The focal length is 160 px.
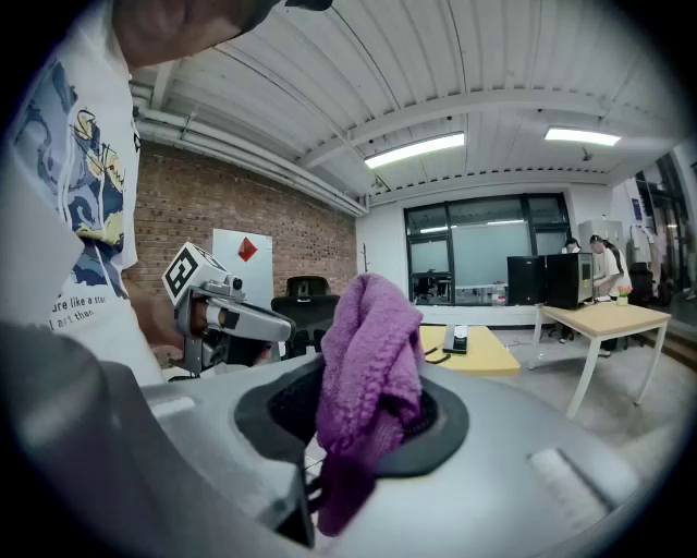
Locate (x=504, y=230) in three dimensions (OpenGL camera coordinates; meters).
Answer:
(2.811, 0.863, -2.424)

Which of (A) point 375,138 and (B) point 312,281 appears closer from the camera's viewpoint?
(B) point 312,281

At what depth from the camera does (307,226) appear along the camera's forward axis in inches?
95.98

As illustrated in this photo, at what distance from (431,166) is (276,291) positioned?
2979mm

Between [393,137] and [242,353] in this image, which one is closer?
[242,353]

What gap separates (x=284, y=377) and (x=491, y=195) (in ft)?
12.926

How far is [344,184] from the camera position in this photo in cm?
282.6

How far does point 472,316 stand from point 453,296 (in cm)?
50.9

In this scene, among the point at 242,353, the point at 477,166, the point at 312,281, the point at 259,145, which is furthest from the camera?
the point at 477,166

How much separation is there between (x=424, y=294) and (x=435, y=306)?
350 millimetres

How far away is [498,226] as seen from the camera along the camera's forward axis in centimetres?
248.9

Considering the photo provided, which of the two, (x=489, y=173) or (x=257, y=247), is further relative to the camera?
(x=489, y=173)

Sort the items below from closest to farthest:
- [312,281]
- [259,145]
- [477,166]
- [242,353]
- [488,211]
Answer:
[242,353], [312,281], [259,145], [477,166], [488,211]

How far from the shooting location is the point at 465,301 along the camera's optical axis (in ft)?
9.252

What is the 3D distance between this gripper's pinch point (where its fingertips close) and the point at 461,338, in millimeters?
818

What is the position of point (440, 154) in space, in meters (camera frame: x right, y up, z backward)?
(1.245, 1.779, -1.932)

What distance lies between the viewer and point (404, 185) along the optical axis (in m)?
2.930

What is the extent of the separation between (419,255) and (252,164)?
125.38 inches

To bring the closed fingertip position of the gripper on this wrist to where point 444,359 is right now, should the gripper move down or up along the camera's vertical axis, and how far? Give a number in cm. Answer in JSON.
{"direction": "down", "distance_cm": 30.5}

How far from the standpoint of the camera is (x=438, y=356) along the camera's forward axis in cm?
66.2

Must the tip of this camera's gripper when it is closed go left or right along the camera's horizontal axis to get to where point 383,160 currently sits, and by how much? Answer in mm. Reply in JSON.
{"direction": "right", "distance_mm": 341}

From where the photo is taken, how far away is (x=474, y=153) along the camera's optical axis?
5.788 ft

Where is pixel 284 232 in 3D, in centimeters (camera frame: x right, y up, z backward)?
(-93.6, 58.6, -208.2)

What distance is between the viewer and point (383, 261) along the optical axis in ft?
11.060

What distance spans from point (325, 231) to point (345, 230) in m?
0.644

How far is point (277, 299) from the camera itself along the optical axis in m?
1.024

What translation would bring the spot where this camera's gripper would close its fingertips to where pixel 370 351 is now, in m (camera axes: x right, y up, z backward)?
(0.014, 0.019, 0.035)
